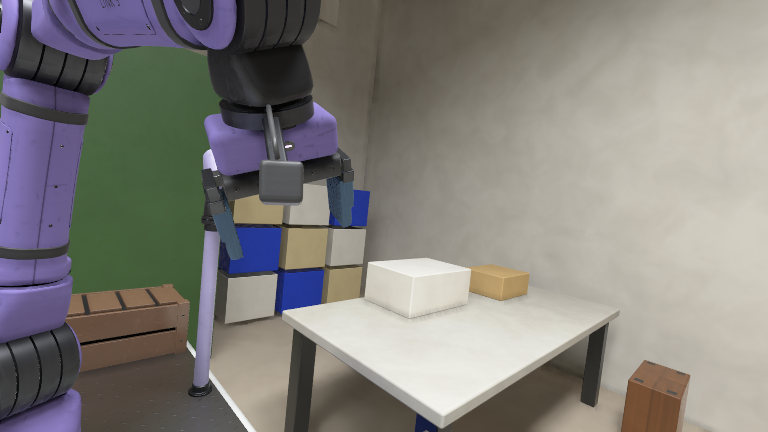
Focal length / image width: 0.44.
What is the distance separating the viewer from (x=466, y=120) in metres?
4.148

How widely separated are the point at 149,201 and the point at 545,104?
356.6cm

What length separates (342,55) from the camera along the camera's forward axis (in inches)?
194.26

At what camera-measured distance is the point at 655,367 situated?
252.8cm

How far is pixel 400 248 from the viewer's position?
484.6 centimetres

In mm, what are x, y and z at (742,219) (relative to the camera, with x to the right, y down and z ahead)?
(2543, 25, 2467)

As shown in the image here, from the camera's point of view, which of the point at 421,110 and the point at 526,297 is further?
the point at 421,110

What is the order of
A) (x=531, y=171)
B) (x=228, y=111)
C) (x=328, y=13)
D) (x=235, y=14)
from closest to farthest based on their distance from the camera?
1. (x=235, y=14)
2. (x=228, y=111)
3. (x=531, y=171)
4. (x=328, y=13)

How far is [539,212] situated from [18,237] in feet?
11.998

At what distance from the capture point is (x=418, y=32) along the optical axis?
4.753 metres

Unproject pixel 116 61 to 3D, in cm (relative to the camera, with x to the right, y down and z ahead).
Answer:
(-169.4, -97.8, 220.2)

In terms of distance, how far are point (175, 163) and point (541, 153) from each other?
10.654 ft

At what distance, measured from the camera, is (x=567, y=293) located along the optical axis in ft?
10.745

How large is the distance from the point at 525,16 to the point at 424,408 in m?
3.956

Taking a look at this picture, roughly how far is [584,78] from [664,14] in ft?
2.244

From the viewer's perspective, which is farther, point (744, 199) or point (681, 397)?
point (744, 199)

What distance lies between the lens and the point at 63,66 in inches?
17.09

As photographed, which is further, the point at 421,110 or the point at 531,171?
the point at 421,110

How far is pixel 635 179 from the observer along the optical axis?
9.602 ft

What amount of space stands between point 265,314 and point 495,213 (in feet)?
8.919

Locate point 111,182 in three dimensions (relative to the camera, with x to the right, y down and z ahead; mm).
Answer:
(-1765, -217, 2252)

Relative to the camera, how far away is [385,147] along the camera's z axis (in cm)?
514.0

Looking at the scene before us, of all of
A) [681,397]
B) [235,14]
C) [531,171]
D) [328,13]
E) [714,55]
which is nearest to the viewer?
[235,14]
